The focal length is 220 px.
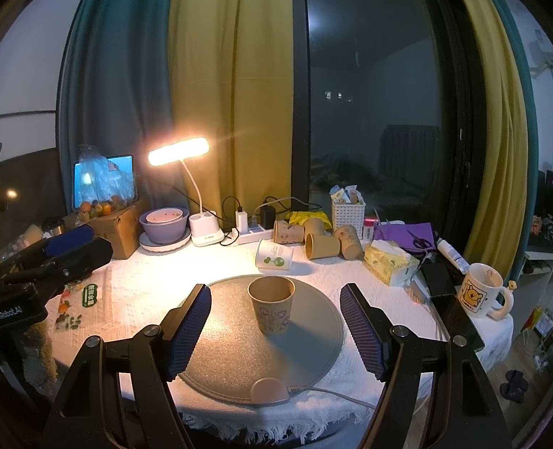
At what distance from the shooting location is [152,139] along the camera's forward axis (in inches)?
24.25

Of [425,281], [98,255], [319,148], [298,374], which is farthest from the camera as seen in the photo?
[319,148]

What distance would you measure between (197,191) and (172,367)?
0.632 meters

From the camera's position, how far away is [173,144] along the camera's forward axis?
470 millimetres

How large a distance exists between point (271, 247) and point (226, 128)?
388mm

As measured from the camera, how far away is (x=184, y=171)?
2.104ft

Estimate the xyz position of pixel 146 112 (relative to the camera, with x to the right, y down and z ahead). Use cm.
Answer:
(-43.7, -37.8, 58.0)

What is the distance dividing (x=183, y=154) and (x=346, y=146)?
58.2 cm

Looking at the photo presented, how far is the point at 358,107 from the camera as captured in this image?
2.401 feet

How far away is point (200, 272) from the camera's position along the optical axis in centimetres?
52.6

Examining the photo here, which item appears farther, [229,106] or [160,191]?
[160,191]

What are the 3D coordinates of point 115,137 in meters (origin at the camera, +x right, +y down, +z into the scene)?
(-0.563, -0.305, 0.578)

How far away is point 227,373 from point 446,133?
4.318ft

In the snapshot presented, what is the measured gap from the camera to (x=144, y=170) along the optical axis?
671mm

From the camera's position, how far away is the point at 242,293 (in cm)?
45.4

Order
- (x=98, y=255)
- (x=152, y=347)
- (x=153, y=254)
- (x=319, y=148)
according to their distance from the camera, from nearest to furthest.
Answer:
(x=152, y=347) → (x=98, y=255) → (x=153, y=254) → (x=319, y=148)

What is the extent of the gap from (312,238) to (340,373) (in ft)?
1.128

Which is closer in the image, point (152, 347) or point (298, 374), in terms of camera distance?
point (152, 347)

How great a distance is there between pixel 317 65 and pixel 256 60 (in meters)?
0.261

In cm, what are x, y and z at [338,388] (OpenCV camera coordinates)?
(8.8, 23.1, 24.1)

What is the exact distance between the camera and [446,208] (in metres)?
0.922

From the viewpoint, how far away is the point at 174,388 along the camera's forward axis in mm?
231

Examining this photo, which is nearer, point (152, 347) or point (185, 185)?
point (152, 347)
